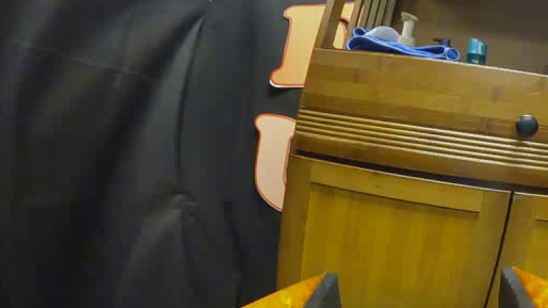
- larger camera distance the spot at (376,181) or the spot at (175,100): the spot at (175,100)
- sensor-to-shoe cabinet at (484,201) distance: 32 centimetres
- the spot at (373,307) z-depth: 39 centimetres
